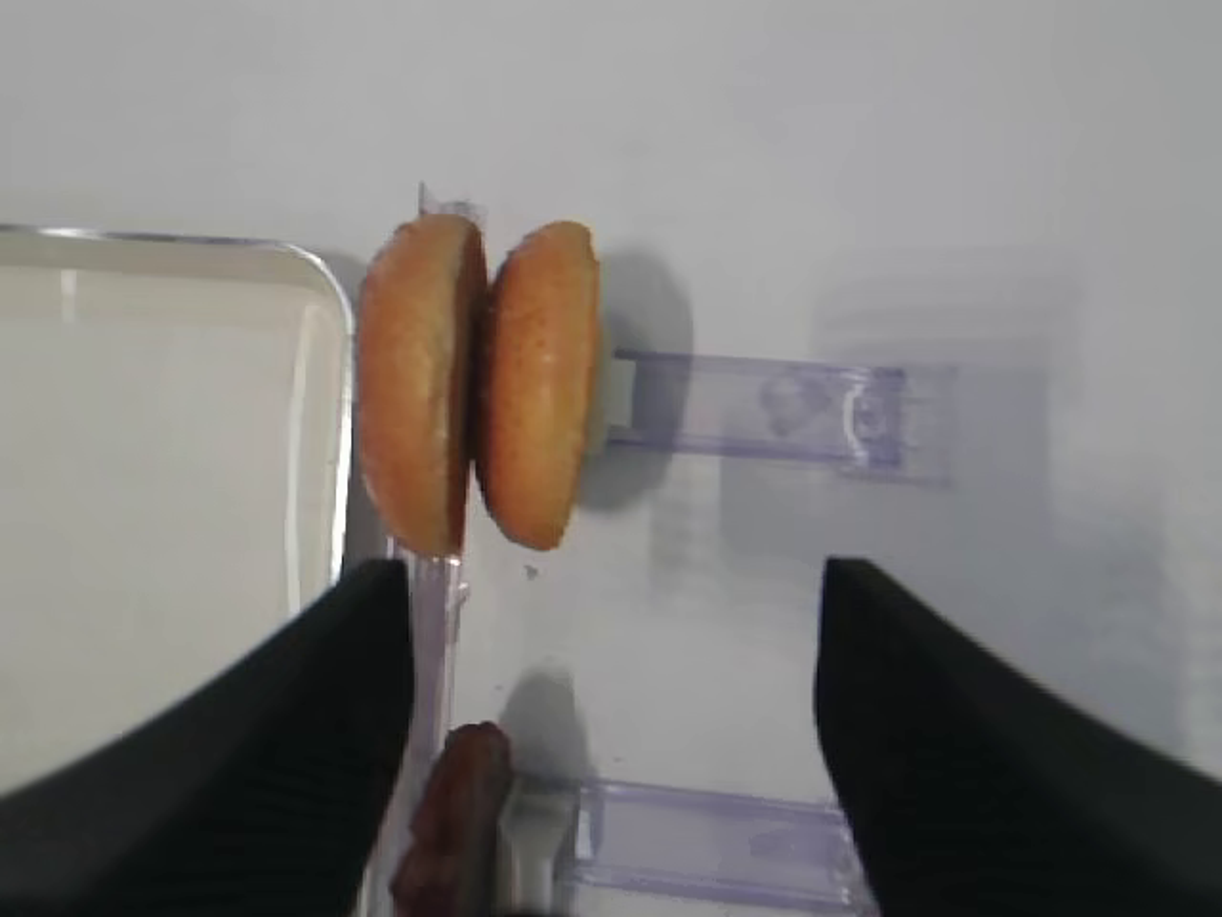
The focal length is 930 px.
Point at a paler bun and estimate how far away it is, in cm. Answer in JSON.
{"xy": [426, 281], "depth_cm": 21.9}
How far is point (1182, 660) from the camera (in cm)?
30.6
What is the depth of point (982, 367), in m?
0.312
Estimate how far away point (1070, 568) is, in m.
0.309
